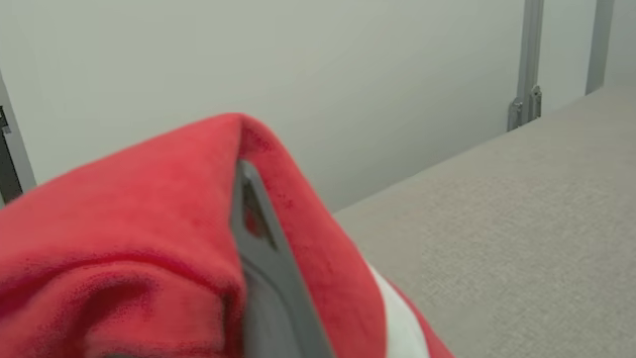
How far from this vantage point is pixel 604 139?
0.67 m

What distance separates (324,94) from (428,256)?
0.41 m

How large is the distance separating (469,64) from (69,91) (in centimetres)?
76.8

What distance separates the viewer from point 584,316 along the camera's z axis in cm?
38.7

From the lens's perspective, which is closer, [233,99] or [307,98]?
[233,99]

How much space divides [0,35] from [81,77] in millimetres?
100

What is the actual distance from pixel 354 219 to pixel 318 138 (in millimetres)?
311

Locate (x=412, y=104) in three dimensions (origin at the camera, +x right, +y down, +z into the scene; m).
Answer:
(0.170, -0.139, 0.955)

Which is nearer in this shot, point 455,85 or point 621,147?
point 621,147

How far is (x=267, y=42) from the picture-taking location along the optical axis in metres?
0.70

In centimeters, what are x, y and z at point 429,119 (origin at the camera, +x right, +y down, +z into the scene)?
(21.1, -11.6, 100.7)

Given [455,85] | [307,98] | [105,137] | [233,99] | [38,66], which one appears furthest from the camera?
[455,85]

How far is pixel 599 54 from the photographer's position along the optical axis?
101.1 centimetres

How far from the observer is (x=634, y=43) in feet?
3.16

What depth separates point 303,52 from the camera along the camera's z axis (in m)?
0.75

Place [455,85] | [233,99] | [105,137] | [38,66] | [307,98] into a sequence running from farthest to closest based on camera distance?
[455,85] > [307,98] > [233,99] > [105,137] > [38,66]

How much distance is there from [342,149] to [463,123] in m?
0.33

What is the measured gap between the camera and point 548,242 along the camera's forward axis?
18.54 inches

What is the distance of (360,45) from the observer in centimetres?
82.0

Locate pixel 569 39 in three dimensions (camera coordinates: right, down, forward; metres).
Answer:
(0.484, -0.272, 1.038)

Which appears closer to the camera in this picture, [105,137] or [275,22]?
[105,137]

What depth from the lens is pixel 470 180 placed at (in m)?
0.60

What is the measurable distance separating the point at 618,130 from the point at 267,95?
17.90 inches
